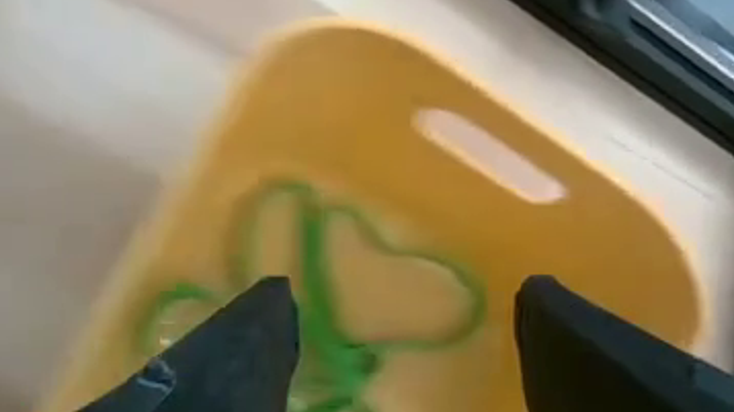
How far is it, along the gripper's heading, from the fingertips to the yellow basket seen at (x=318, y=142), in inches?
Approx. 4in.
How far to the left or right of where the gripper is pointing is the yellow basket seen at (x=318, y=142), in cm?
Left: 2cm.
